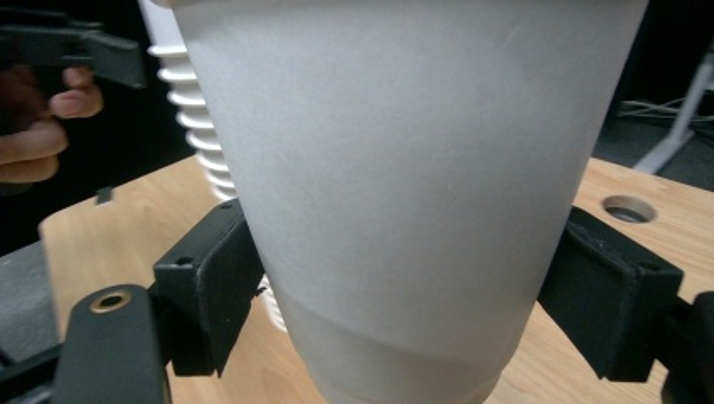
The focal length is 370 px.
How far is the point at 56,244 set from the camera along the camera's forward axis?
45.6cm

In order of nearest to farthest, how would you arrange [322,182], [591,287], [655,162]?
[322,182], [591,287], [655,162]

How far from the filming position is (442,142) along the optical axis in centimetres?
4.6

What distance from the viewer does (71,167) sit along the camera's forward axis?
109.1 cm

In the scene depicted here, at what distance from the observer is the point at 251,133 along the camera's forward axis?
5.3cm

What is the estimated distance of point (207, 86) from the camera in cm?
5.6

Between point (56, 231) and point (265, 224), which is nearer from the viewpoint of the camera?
point (265, 224)

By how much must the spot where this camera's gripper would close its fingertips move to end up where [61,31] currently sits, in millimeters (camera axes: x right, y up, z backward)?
(-190, 111, -111)

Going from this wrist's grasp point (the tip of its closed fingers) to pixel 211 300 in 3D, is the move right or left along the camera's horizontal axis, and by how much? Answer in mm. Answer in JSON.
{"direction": "left", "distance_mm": 36}

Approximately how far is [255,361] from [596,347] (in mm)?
283

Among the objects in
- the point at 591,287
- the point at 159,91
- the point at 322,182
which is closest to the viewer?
the point at 322,182

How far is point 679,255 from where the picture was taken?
34.3 cm

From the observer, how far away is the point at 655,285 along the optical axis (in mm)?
63

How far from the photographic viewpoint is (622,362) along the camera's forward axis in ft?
0.223

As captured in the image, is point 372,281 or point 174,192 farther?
point 174,192

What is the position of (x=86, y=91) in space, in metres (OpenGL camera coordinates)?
(-0.177, 0.072, -0.239)

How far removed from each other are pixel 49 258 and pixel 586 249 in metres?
0.554

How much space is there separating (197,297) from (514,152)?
0.057 metres

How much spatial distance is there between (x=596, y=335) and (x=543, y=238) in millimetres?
27

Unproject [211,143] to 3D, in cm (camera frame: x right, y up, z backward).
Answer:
(-8.8, 3.5, -22.1)

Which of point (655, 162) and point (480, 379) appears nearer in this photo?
point (480, 379)

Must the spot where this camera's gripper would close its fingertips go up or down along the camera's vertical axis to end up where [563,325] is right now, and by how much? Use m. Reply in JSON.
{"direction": "down", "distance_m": 0.021}

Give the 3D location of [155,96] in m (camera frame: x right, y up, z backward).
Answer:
(-0.617, 0.322, -1.119)

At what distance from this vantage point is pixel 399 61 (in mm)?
41

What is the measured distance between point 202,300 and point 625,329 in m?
0.077

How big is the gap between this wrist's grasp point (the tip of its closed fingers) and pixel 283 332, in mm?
245
